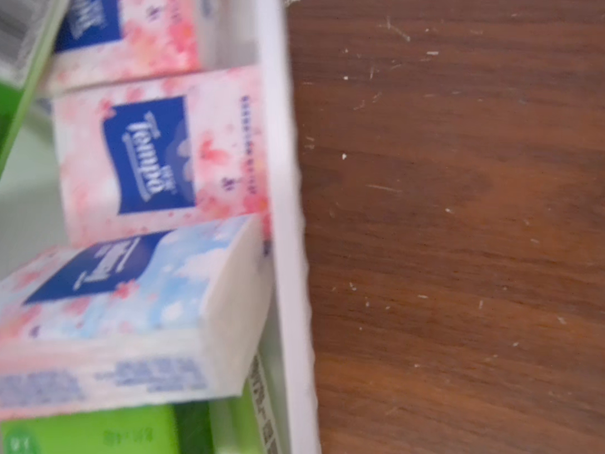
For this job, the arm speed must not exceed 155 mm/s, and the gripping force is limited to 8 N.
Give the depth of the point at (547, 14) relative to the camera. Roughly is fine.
145 mm

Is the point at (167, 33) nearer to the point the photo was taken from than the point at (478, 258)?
yes

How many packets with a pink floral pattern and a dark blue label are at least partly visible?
Three such packets are visible.

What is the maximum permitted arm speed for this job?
155 mm/s

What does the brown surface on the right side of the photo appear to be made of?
It appears to be made of wood or a wood-effect material.

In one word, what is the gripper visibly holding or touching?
Nothing

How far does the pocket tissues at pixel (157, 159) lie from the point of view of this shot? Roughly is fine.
109 mm

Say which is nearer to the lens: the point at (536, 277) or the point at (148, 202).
the point at (148, 202)

